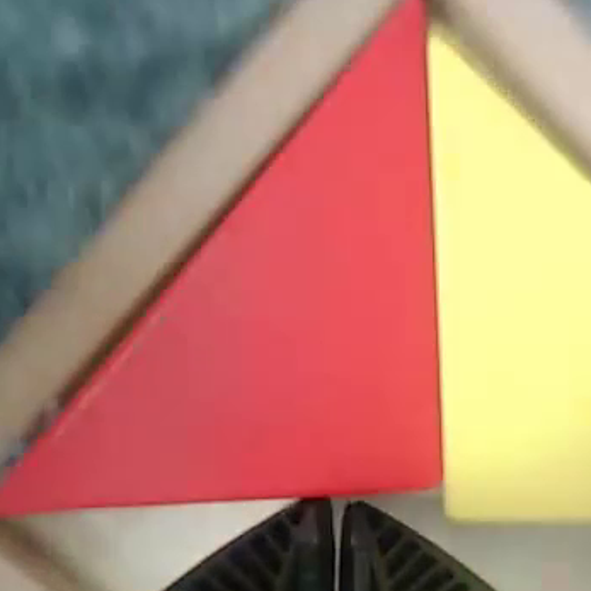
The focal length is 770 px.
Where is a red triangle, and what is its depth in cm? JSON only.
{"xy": [278, 377], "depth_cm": 11.6}
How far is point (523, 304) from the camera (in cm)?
11.3
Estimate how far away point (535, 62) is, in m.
0.108
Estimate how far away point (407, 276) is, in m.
0.113
